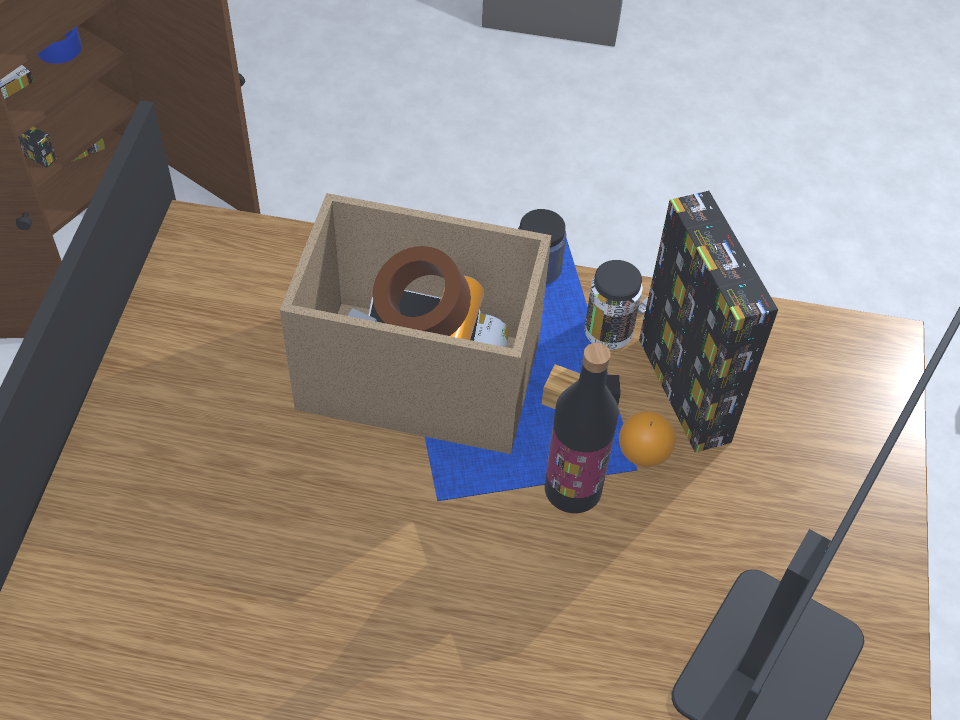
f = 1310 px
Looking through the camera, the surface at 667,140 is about 3.1 metres away.
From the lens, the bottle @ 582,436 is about 1.5 metres away.
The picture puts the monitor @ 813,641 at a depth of 1.6 metres.
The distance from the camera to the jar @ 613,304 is 1.8 metres.
